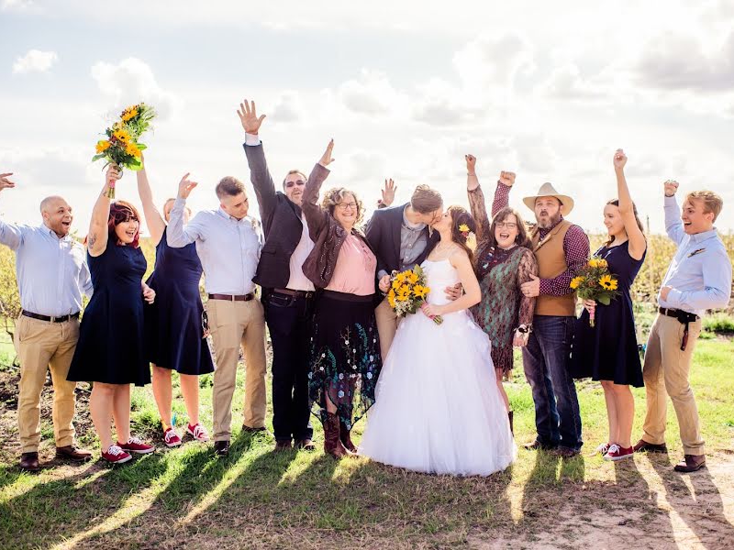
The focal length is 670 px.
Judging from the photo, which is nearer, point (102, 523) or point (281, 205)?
point (102, 523)

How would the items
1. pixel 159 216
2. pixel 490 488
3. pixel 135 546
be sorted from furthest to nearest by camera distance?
pixel 159 216 → pixel 490 488 → pixel 135 546

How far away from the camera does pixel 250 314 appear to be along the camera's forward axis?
6.21 meters

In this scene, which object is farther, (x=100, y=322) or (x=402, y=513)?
(x=100, y=322)

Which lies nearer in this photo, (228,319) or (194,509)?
(194,509)

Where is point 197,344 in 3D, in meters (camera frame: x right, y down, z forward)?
(-1.63, 0.67, 6.43)

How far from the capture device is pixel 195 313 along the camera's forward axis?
6.46m

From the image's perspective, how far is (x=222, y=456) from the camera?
6.02m

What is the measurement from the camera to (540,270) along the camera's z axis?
235 inches

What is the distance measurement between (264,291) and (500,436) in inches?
97.6

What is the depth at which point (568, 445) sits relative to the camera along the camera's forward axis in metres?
6.07

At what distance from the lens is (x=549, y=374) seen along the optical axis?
20.1 ft

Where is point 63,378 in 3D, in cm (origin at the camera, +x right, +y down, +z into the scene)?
(-270, 92, 597)

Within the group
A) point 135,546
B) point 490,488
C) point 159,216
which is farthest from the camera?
point 159,216

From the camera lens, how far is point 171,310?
6371 mm

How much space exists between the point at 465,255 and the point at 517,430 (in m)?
2.27

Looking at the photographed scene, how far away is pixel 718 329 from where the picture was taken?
14563mm

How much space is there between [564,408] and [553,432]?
431 mm

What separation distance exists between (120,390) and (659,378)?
16.1 feet

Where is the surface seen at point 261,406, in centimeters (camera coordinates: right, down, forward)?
(-108, 134, 681)

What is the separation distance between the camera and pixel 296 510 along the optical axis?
4905 mm

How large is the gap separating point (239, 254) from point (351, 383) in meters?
1.56

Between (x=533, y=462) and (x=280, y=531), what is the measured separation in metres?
2.39
